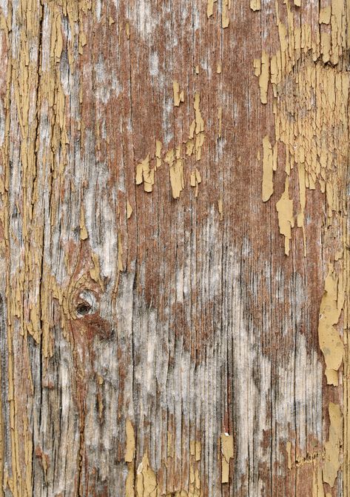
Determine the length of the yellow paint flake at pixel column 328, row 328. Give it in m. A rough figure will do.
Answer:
0.05 metres.
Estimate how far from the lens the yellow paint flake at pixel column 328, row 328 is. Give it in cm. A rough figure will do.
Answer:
29 centimetres.
